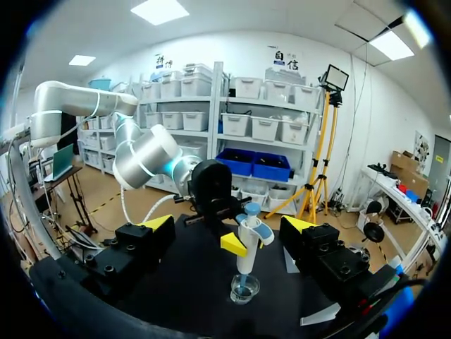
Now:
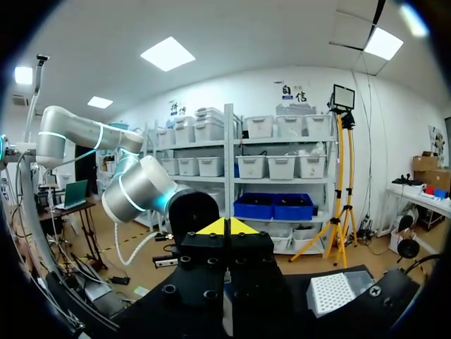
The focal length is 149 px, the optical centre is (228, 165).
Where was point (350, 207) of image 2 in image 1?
[324, 177]
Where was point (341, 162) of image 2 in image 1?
[322, 134]
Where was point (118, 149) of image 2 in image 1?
[112, 113]
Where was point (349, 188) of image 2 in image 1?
[326, 160]
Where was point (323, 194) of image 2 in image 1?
[300, 160]
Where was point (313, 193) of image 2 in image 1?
[291, 157]
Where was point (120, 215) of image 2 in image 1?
[132, 182]
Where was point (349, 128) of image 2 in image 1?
[336, 106]
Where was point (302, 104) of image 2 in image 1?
[293, 72]
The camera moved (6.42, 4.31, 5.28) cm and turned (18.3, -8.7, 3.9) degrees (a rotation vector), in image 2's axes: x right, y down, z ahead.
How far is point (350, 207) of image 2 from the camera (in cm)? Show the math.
Match in image 1: (324, 177)
Lens distortion: too large to triangulate
Estimated depth ≈ 121.1 cm
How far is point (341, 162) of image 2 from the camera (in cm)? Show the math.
Match in image 1: (322, 134)
Lens distortion: too large to triangulate
Estimated depth ≈ 110.3 cm
